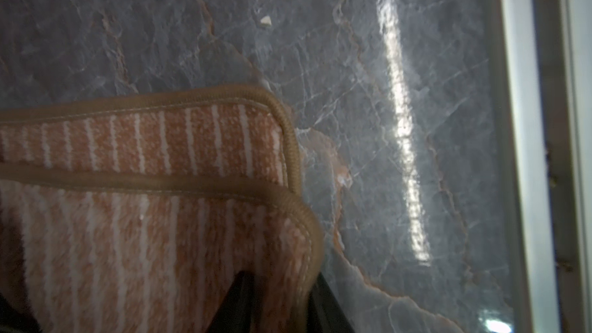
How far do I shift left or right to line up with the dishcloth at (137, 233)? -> About 6.5 cm to the left, I think.
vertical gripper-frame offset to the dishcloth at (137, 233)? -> Around 1.3 cm up, I think.
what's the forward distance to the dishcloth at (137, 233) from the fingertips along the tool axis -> About 1.3 cm along the axis.
